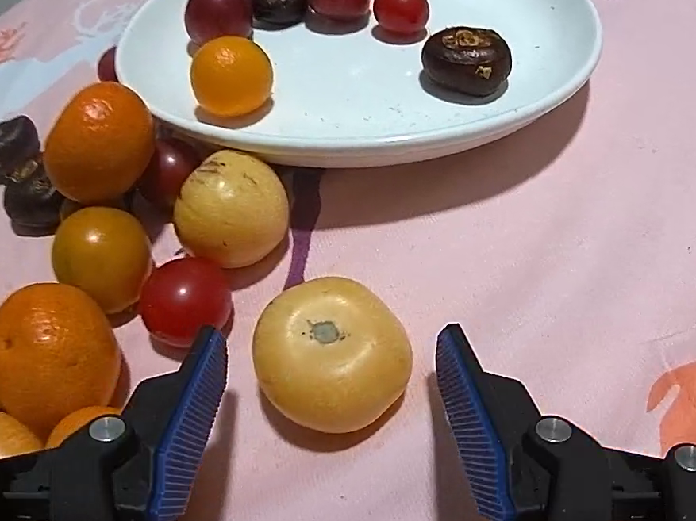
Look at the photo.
Input: Which way, left or right in the camera view, would the smooth yellow fruit at (332, 357) need to slide to close the horizontal gap with the cherry tomato at (186, 296)?
Options: right | left
Output: left
Input: Putting the cherry tomato at (186, 296) into the spot the smooth yellow fruit at (332, 357) currently occupies means moving it which way in the image, right or left?
Options: right | left
Output: right
